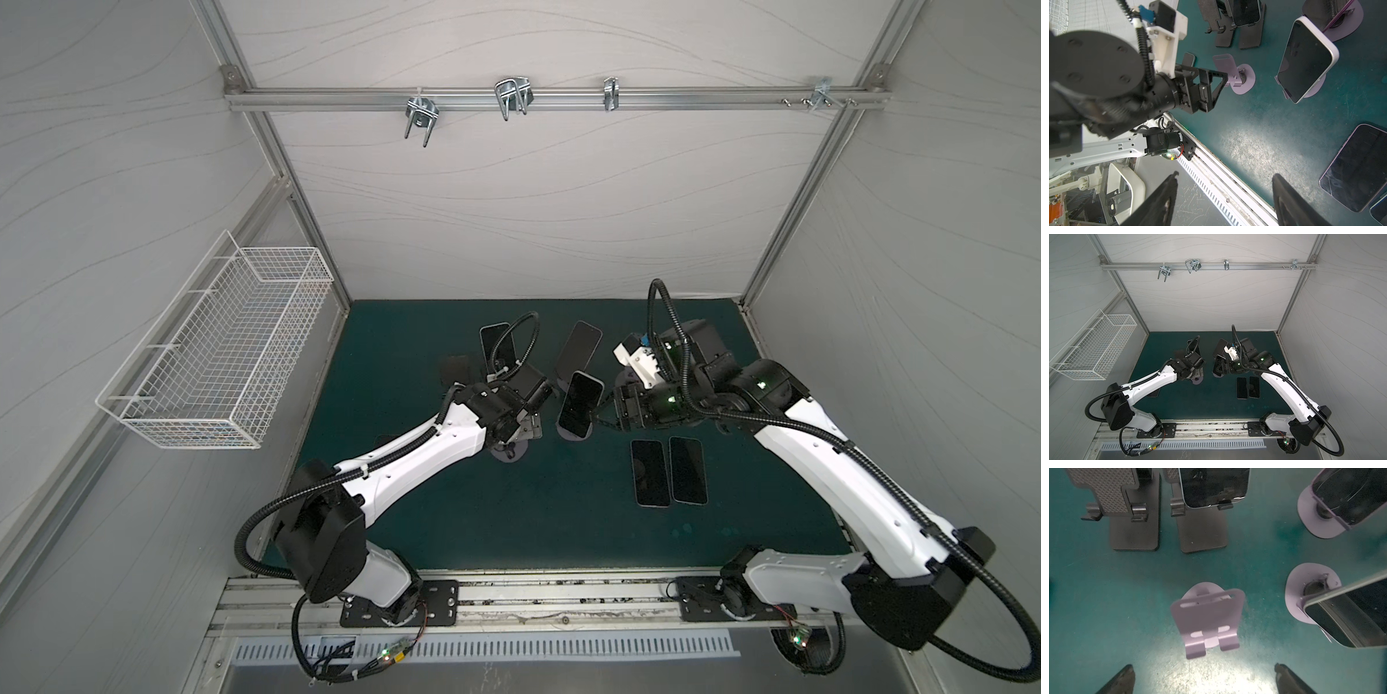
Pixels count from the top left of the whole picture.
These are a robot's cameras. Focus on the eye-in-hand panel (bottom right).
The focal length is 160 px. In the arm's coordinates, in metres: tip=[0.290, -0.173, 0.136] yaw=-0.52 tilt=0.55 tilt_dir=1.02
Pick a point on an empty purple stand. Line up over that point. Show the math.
Empty purple stand: at (1207, 621)
Where the gripper would land: (1201, 643)
Offset right in the picture ≈ 0.005 m
Offset up in the picture ≈ 0.026 m
Picture right, in the arm's axes = (cos(yaw), sin(yaw)) = (cos(-0.52), sin(-0.52)) = (0.868, -0.497)
Picture up, in the arm's axes = (-sin(yaw), cos(yaw)) = (0.497, 0.868)
Move = offset right × picture right + offset up × picture up = 0.005 × (0.868, -0.497) + 0.026 × (0.497, 0.868) = (0.017, 0.020) m
Target = tip + move = (0.290, -0.173) + (0.017, 0.020) = (0.307, -0.153) m
Distance to move = √(0.017² + 0.020²) = 0.026 m
Lined up to begin with (within 0.02 m)? 0.026 ≥ 0.02, so no
